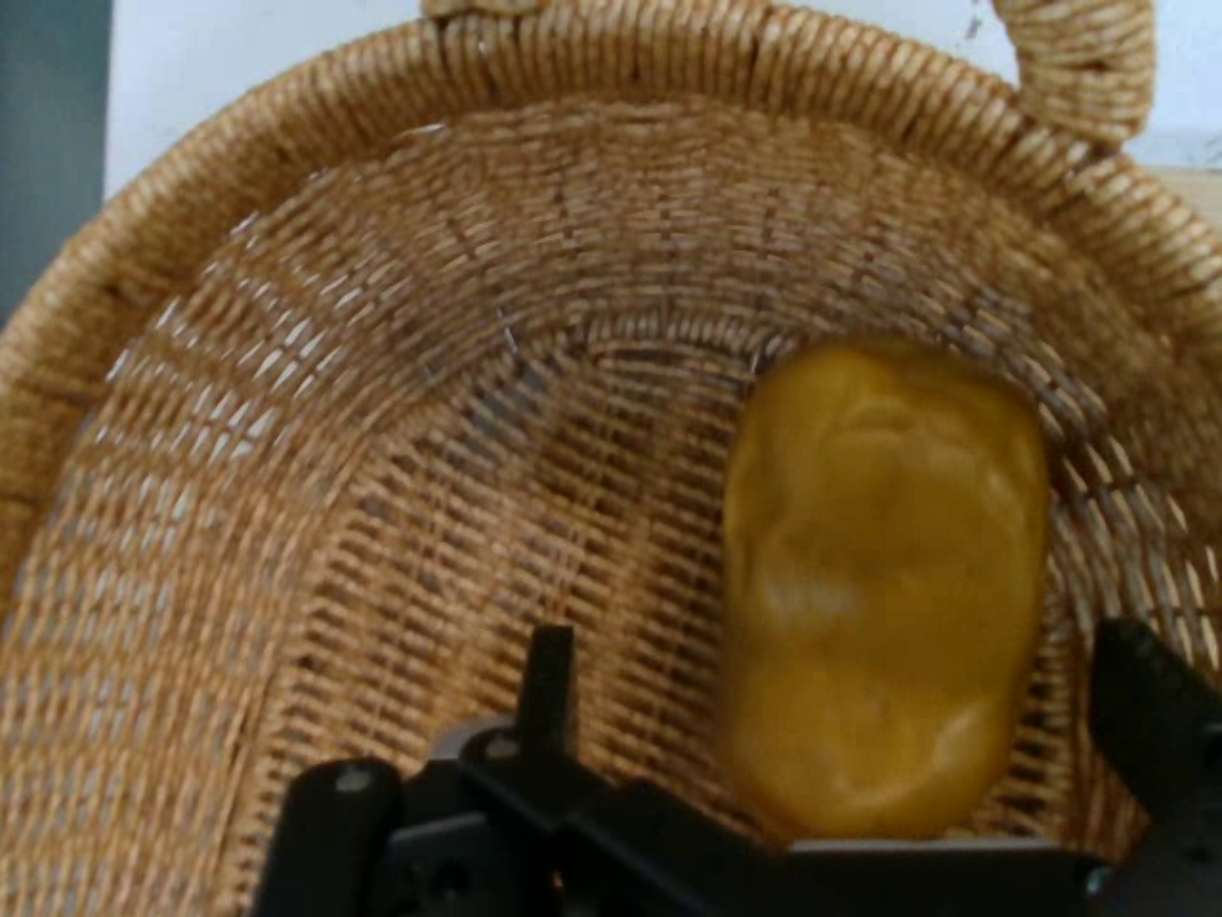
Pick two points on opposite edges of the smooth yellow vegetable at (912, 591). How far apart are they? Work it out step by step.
Real size ≈ 5.2 cm
Edges: (725, 585), (1043, 596)
Apparent size = √((1043 - 725)² + (596 - 585)²) = 318 px
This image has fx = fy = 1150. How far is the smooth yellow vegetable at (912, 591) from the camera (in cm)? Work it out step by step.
Depth = focal length × real size / apparent size = 1150 × 5.2 / 318 = 18.8 cm
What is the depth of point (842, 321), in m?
0.23
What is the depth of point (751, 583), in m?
0.20
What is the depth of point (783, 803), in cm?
19.2
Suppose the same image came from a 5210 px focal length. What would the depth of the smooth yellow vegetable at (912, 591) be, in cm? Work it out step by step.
Depth = focal length × real size / apparent size = 5210 × 5.2 / 318 = 85.2 cm
